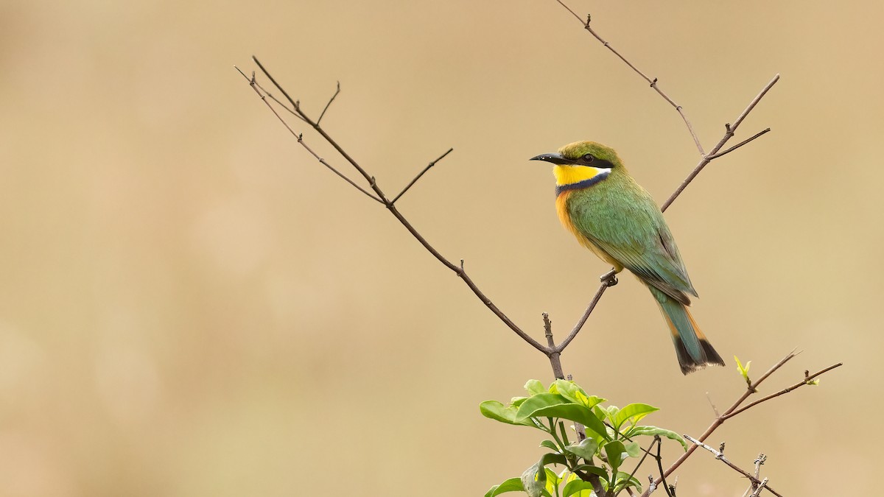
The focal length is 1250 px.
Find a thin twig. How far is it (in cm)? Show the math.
Location: (675, 196)
Edge pixels: (558, 350), (776, 77)
Apparent size = √((776 − 558)² + (350 − 77)²) = 349 px
Real size ≈ 18.8 cm
Distance = focal length × real size / apparent size = 1250 × 18.8 / 349 = 67.3 cm
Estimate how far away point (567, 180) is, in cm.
93.9
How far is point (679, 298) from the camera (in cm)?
83.6
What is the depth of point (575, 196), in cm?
93.0
